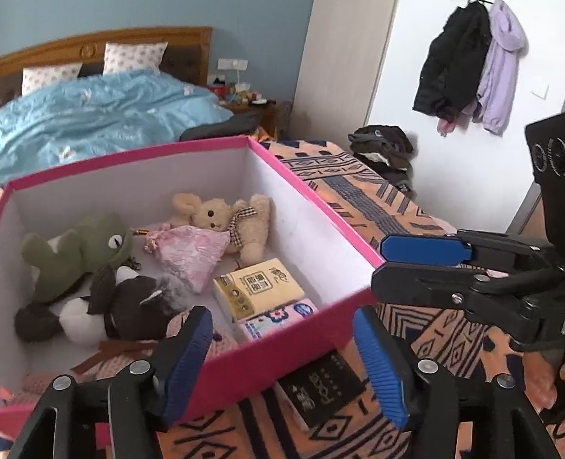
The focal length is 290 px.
1. As seen in the photo, which lies farther from the camera: point (455, 21) or point (482, 226)?
point (482, 226)
2. how far is point (455, 21) from point (84, 48) in real life
I need it in metres. Just the number.
2.18
3. Work out how much farther point (321, 40) lies from the camera than point (372, 42) does. I need it in metres. Just the number.
0.37
